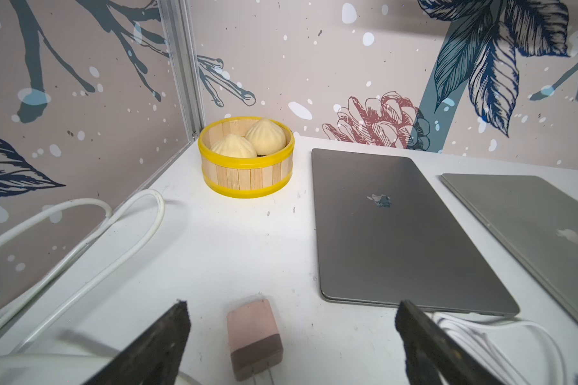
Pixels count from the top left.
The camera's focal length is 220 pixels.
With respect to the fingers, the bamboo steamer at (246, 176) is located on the left.
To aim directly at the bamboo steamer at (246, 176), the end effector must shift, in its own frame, down.
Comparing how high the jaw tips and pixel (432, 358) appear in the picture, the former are higher.
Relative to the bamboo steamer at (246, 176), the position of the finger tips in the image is lower.
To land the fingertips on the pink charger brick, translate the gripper 1.2 inches to the left, 3.8 inches down and 1.8 inches forward.
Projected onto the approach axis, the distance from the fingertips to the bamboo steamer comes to 9.2 inches.
